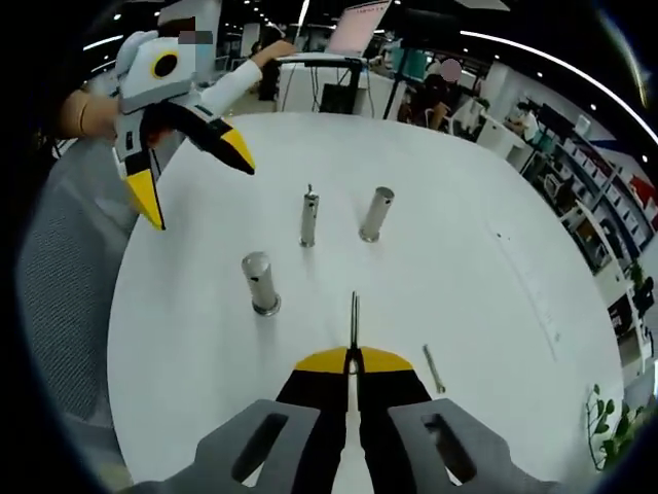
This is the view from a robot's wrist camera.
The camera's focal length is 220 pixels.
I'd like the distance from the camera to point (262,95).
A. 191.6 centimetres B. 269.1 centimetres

B.

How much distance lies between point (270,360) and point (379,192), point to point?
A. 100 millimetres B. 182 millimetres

B.

